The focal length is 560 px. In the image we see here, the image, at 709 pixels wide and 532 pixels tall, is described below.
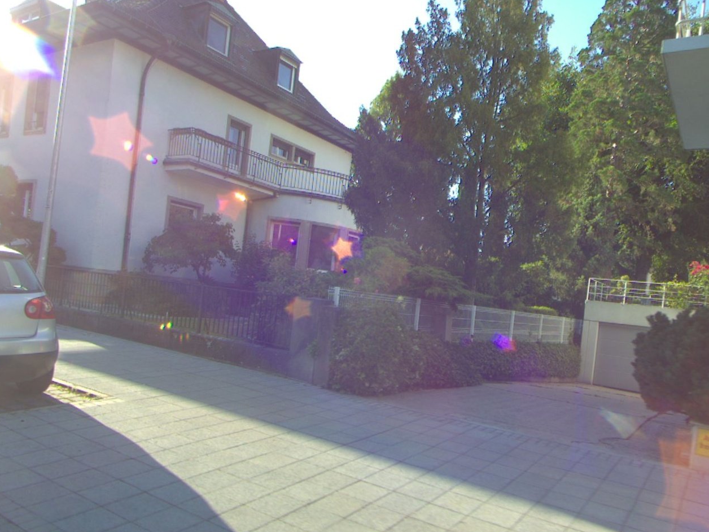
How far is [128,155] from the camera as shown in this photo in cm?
1719

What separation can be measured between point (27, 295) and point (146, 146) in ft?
42.9

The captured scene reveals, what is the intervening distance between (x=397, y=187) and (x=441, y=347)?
16.8ft

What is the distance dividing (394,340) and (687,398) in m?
3.49

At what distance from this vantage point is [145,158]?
17.6 m

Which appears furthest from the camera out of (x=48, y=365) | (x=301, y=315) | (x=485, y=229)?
(x=485, y=229)

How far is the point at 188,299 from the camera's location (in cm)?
1533

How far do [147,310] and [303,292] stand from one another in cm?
915

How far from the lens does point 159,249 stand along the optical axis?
16.4 metres

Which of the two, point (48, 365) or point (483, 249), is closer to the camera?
point (48, 365)

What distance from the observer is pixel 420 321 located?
10.2 meters

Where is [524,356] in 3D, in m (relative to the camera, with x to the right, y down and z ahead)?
(4.27, 2.19, 13.63)

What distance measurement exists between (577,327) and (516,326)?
6652mm

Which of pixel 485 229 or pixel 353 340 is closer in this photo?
pixel 353 340

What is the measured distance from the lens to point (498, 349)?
12332mm

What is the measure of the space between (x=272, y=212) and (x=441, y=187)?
9.25 m

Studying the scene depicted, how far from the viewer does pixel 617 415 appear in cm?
781

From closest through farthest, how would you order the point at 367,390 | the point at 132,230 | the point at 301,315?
the point at 367,390, the point at 301,315, the point at 132,230

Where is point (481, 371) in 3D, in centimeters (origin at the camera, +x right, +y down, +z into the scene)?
(268, 214, 1144)

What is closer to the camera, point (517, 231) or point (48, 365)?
point (48, 365)

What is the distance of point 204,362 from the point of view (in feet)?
28.3

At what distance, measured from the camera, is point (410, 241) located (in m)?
13.5

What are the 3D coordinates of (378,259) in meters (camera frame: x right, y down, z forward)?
(0.41, -0.10, 9.15)
